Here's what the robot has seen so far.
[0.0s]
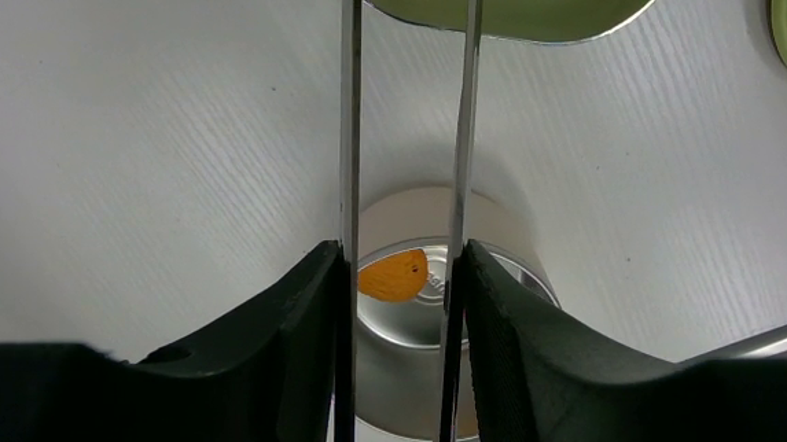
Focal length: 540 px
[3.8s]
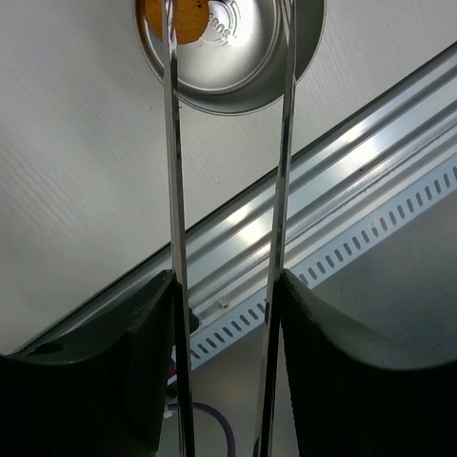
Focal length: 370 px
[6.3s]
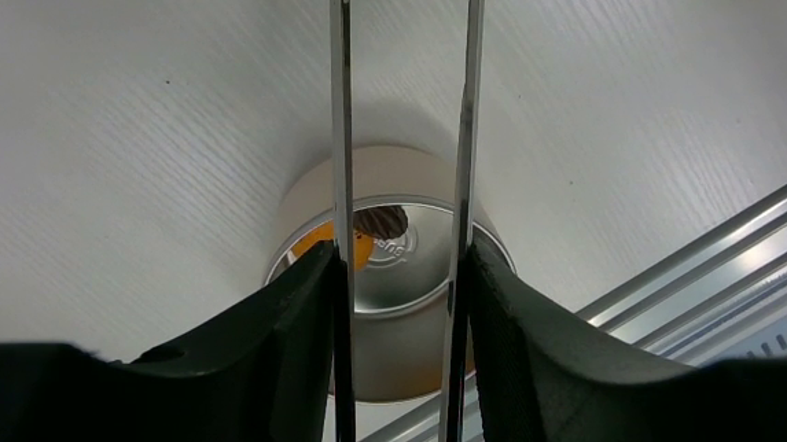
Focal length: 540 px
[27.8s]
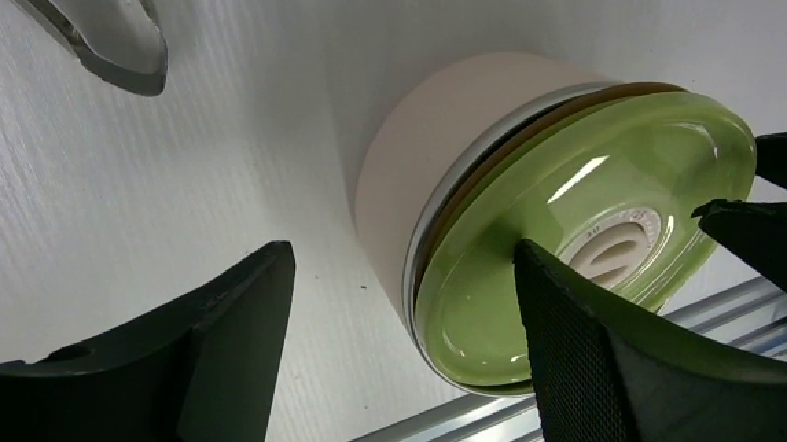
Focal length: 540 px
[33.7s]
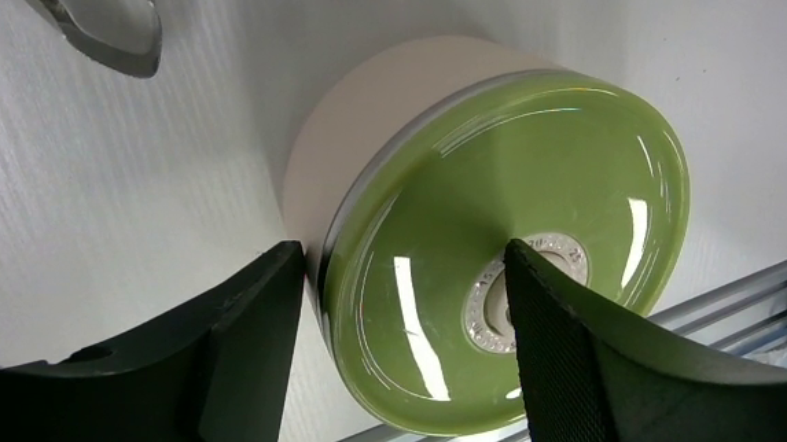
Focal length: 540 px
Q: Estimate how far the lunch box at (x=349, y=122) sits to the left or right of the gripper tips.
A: 1.5 centimeters to the left
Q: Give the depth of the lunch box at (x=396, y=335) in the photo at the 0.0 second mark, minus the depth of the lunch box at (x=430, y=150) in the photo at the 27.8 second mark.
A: 15.2 centimeters
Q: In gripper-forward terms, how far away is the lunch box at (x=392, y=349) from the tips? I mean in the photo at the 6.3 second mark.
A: 3.8 centimeters
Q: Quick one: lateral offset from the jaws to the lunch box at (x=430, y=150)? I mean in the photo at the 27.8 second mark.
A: 0.9 centimeters to the right
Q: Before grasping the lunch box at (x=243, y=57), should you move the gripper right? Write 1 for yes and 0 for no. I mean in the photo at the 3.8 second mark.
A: 1
